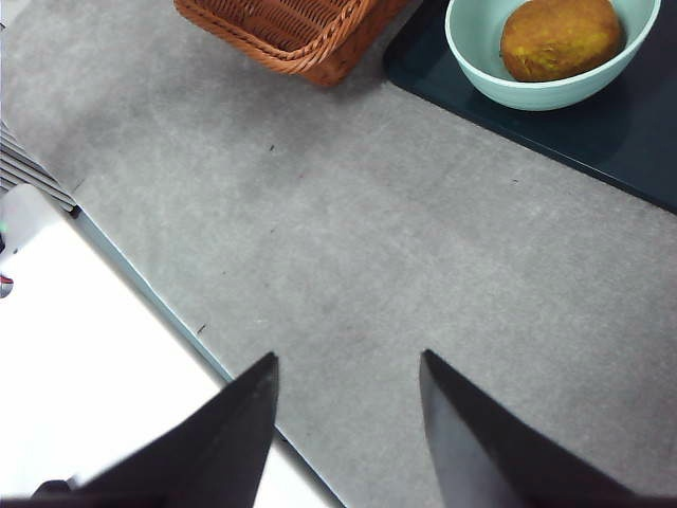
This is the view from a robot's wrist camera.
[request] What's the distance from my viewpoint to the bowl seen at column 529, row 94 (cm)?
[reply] 28.0 cm
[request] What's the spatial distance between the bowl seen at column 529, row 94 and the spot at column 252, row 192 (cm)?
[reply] 22.0 cm
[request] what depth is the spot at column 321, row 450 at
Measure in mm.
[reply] 299 mm
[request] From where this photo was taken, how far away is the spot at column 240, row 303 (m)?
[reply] 0.357 m
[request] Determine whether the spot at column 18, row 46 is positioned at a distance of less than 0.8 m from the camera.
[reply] yes
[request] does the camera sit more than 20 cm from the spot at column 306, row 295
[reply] yes
